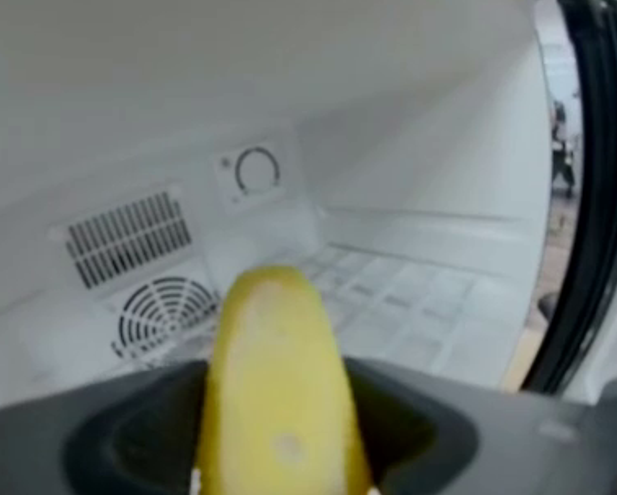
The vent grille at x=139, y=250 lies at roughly 0.147 metres from the camera.
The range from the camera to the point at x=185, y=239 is 0.170 metres.
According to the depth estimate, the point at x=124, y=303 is 0.142 metres from the camera.
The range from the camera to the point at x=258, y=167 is 0.207 metres.
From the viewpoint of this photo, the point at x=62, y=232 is 0.109 metres away.
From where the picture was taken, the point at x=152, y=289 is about 0.154 metres away.
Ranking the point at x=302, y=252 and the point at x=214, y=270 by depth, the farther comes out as the point at x=302, y=252.
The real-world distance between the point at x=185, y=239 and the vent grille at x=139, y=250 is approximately 0.035 metres.
